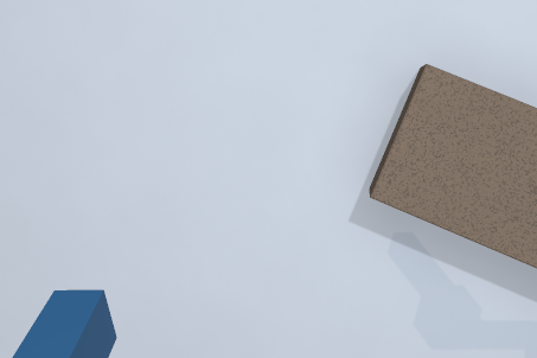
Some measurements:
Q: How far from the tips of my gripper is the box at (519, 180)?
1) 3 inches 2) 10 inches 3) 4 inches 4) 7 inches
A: 4
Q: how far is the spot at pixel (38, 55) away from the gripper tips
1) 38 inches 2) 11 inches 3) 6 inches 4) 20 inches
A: 2
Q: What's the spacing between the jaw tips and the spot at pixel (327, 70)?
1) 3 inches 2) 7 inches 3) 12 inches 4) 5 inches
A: 2
